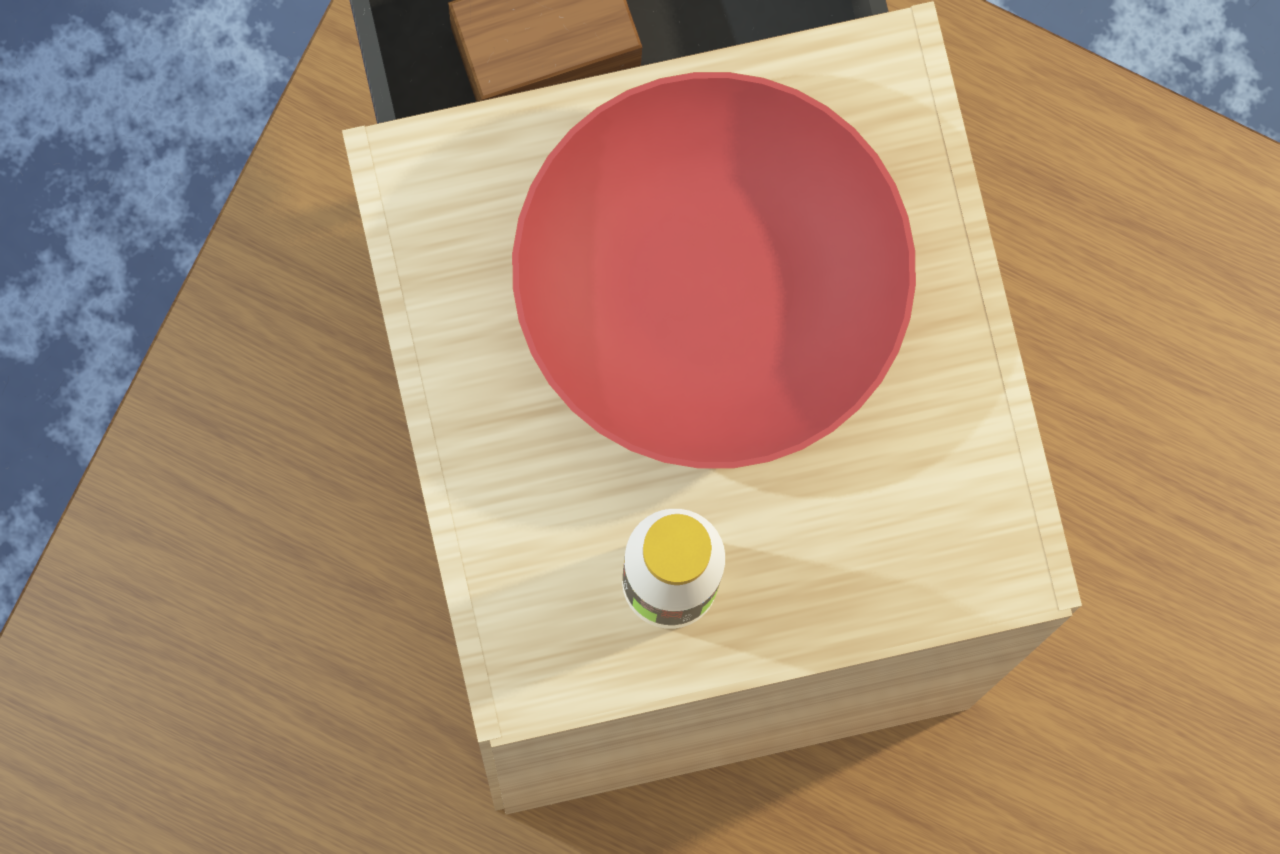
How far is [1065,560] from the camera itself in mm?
1959

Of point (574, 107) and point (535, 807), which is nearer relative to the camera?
point (574, 107)

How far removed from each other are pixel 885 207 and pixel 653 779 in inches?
22.75

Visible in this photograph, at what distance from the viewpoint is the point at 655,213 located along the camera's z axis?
77.84 inches

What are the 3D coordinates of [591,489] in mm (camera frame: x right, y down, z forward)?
(-23, 29, 1961)

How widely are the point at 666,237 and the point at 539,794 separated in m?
0.468

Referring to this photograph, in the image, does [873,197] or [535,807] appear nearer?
[873,197]

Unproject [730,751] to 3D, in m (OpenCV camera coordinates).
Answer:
(0.050, 0.181, 2.343)

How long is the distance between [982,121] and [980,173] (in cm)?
3.2

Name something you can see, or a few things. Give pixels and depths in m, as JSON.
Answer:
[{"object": "bowl", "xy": [713, 270], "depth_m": 1.974}]

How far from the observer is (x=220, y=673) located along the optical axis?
96.35 inches

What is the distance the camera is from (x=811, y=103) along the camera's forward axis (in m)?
1.948

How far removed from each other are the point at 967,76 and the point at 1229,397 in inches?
9.70

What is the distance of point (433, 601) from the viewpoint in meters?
2.456

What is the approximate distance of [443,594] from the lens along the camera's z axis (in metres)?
2.457

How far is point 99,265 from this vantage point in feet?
10.181

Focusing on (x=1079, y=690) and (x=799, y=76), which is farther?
(x=1079, y=690)

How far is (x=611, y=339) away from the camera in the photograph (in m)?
1.965
